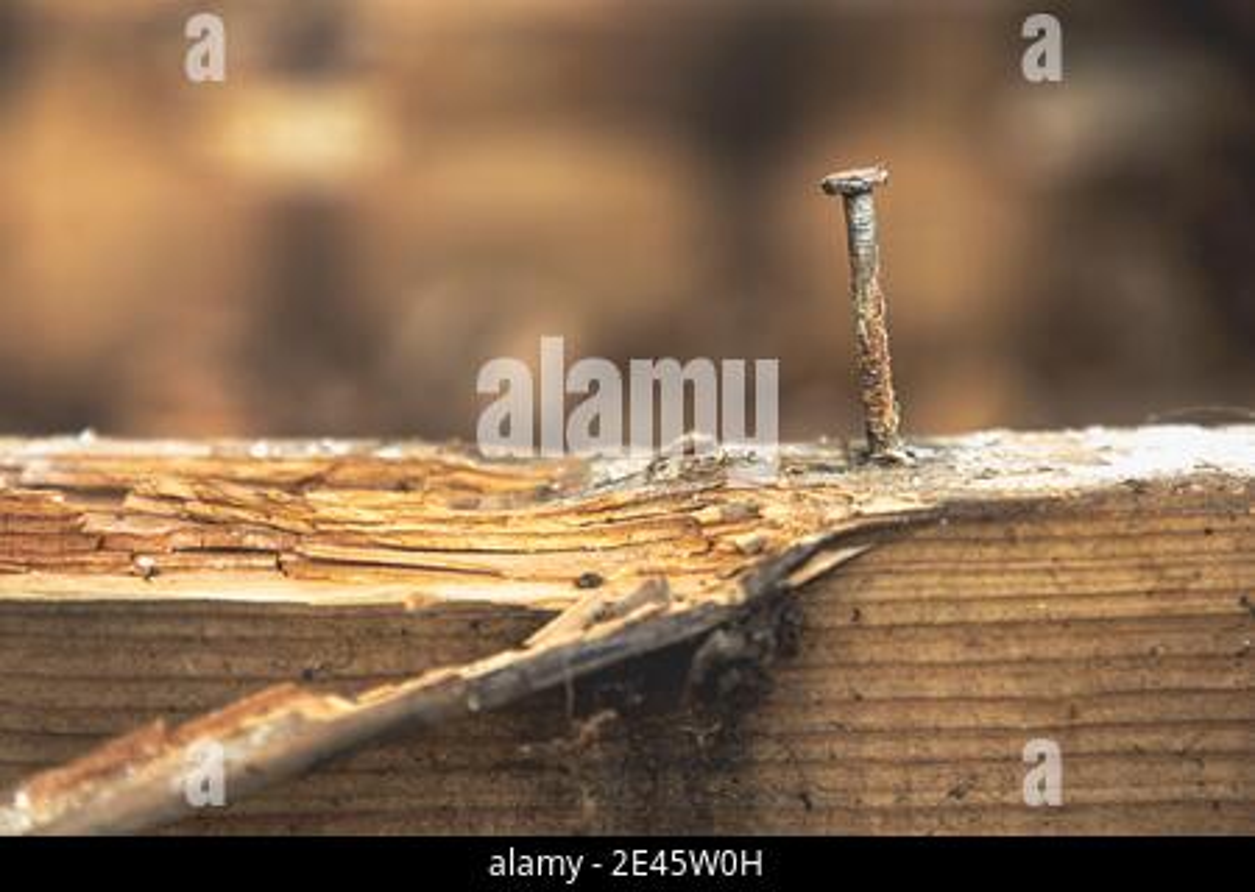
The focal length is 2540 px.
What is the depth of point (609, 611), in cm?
29.5
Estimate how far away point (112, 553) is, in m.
0.313
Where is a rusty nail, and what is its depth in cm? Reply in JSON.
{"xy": [868, 308], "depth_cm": 32.2}
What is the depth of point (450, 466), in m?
0.351
